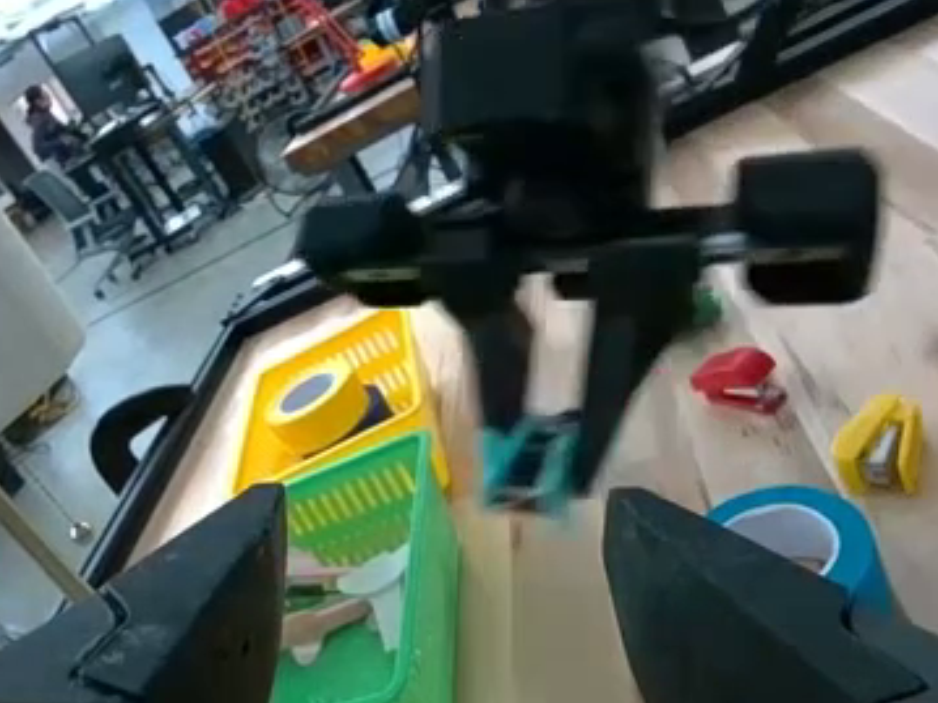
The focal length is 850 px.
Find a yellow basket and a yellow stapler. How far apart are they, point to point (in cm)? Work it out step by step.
Yellow basket: pixel (374, 343), depth ≈ 55.2 cm
Yellow stapler: pixel (876, 445), depth ≈ 30.5 cm
Gap in the image plane ≈ 19.2 cm
Depth gap = 55.2 - 30.5 = 24.7 cm
Distance = √(gap in the image plane² + depth gap²) = √(19.2² + 24.7²) = 31.3 cm
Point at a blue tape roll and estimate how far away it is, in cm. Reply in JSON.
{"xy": [777, 513], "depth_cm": 28.9}
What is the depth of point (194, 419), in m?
0.700
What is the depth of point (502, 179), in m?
0.278
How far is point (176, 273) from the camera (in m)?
4.446
